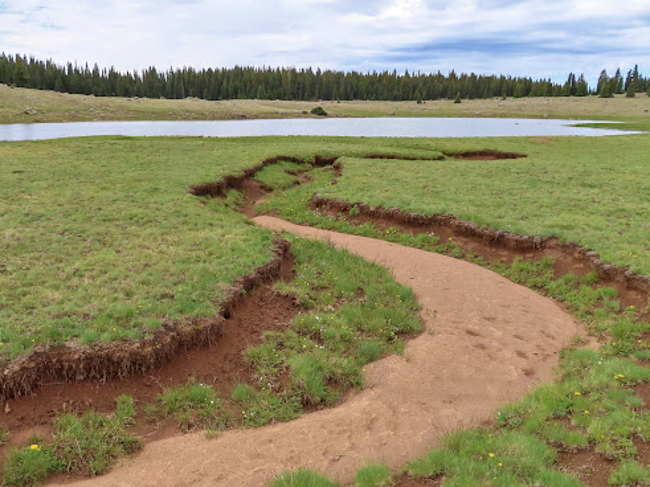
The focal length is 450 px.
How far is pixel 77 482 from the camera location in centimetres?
727

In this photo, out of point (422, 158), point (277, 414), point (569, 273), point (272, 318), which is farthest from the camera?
point (422, 158)

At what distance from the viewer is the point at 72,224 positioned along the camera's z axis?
16961mm

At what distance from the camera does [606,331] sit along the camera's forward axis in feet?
43.7

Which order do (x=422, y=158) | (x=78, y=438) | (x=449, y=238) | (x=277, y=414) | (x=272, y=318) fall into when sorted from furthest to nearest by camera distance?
(x=422, y=158) > (x=449, y=238) > (x=272, y=318) > (x=277, y=414) > (x=78, y=438)

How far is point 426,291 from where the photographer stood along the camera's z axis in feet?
52.9

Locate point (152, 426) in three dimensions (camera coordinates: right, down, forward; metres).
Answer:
(-3.51, 3.74, 8.87)

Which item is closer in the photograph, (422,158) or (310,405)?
(310,405)

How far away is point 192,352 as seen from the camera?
35.9 feet

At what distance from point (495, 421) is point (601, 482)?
2.28 m

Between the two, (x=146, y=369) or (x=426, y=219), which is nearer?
(x=146, y=369)

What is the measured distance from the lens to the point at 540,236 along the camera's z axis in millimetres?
19011

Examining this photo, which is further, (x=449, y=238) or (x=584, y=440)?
(x=449, y=238)

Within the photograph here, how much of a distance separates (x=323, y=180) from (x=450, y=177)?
27.4 feet

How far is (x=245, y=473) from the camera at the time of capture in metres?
7.57

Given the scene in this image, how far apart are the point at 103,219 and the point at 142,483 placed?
527 inches

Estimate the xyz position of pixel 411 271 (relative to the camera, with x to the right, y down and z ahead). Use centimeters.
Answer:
(330, 112, 1781)

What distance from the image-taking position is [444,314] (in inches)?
575

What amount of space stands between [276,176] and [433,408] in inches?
949

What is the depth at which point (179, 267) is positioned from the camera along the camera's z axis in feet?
45.2

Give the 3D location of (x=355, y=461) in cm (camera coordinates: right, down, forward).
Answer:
(54, 393, 807)

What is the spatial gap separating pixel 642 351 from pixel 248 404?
984 centimetres

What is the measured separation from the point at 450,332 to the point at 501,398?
10.4ft
